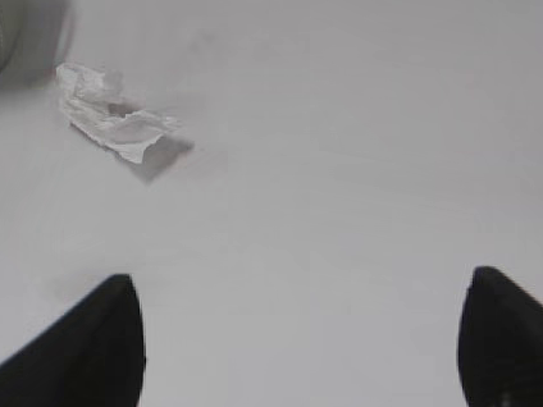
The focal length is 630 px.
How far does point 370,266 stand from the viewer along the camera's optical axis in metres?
0.386

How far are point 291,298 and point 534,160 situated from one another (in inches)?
8.13

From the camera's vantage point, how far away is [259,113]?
463mm

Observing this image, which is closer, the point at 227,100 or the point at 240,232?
the point at 240,232

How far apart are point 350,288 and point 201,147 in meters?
0.147

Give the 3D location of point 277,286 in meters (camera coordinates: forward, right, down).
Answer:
(0.378, 0.004, 0.050)

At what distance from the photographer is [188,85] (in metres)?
0.479

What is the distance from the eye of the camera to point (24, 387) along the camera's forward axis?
3.29 inches

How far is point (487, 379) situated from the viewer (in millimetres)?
106

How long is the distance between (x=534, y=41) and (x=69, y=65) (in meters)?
0.371

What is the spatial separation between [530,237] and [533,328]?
13.13 inches

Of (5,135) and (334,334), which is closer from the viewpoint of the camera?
(334,334)

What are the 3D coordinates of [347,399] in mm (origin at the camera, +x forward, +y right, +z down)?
(338, 41, 105)

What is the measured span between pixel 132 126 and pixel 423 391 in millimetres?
246

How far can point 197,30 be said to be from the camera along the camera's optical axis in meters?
0.517

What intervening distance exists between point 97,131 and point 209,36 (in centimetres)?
13.5

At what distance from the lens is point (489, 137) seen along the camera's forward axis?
451 mm

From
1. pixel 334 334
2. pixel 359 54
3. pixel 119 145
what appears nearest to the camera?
pixel 334 334

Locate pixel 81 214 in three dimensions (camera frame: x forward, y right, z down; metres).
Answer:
(0.408, -0.120, 0.007)

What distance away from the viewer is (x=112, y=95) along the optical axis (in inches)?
17.80

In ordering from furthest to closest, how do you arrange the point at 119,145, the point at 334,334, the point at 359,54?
the point at 359,54, the point at 119,145, the point at 334,334

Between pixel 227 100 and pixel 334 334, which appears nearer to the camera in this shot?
pixel 334 334

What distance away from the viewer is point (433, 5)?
0.542 metres
